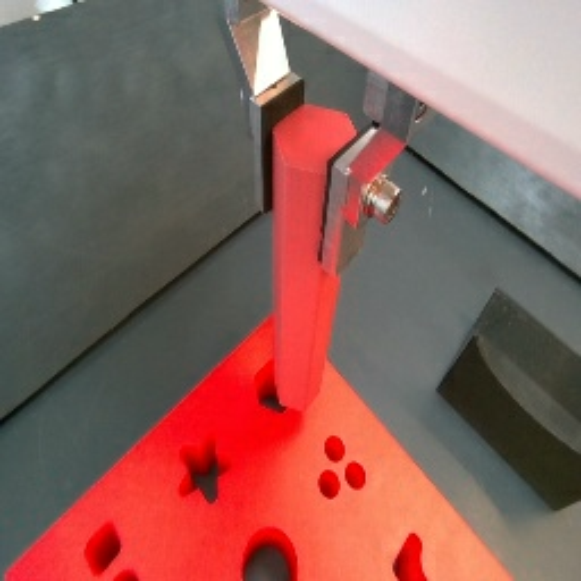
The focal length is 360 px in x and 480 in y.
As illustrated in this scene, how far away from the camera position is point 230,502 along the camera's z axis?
0.778 feet

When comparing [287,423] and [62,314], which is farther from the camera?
[62,314]

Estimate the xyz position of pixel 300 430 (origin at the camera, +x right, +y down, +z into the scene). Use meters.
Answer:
(0.013, 0.077, 0.265)

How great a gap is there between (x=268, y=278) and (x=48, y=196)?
213 mm

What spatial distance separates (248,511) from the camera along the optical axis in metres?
0.23

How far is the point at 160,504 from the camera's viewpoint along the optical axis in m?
0.23

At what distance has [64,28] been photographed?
1.001ft

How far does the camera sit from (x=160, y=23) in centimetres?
35.1

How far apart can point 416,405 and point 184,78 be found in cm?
34.0

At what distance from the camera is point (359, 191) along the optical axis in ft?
0.36

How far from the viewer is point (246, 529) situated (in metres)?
0.23

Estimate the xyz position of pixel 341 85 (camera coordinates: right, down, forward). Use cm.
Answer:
(8.2, -22.2, 50.3)

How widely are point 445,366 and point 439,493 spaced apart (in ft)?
0.43

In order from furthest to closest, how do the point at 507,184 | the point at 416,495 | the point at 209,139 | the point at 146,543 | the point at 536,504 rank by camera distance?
the point at 507,184, the point at 209,139, the point at 536,504, the point at 416,495, the point at 146,543

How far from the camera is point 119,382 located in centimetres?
32.3

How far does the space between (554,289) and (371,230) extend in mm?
224

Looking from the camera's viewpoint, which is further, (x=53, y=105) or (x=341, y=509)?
(x=53, y=105)

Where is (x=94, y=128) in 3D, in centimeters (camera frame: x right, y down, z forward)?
(-17.3, -11.3, 32.3)

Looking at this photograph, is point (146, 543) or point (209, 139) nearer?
point (146, 543)

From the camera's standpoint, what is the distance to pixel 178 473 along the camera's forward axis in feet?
0.80

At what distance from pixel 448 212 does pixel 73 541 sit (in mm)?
475

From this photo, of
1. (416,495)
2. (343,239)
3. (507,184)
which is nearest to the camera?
(343,239)

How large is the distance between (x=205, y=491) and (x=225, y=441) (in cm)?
4.5
